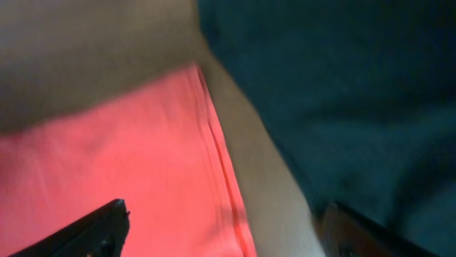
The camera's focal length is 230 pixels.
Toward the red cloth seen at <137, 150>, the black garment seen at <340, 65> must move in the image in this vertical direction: down.
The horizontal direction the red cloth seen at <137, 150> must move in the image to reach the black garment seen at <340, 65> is right.
